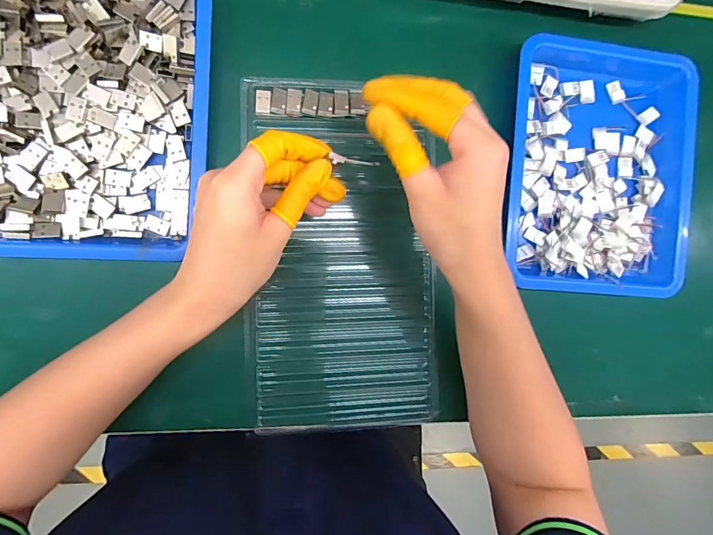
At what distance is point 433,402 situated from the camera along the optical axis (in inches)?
14.11

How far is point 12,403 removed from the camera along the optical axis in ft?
0.791

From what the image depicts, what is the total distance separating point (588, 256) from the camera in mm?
364

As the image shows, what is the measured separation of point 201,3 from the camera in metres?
0.274

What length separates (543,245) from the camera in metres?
0.358

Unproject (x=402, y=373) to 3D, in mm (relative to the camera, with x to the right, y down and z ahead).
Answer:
(39, 92, 356)

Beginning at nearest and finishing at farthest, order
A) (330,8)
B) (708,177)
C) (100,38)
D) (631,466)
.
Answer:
1. (100,38)
2. (330,8)
3. (708,177)
4. (631,466)

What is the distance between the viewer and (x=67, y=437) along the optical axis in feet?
0.823

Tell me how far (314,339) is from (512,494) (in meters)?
0.193

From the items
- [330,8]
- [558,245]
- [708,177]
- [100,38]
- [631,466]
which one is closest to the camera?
[100,38]

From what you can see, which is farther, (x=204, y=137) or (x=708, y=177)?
(x=708, y=177)

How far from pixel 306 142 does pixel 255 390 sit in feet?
0.675

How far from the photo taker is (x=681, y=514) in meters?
1.945

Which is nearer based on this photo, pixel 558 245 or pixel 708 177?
pixel 558 245

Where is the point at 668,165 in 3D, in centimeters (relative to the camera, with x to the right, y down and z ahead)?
(28.3, -9.5, 37.1)

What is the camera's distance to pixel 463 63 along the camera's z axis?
1.108ft

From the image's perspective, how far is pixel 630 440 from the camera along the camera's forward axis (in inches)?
52.72

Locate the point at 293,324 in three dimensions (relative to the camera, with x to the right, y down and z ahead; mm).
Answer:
(-56, 48, 341)

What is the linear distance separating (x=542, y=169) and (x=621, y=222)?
89mm

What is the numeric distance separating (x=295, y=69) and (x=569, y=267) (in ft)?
0.962

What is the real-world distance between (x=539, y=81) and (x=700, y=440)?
62.64 inches
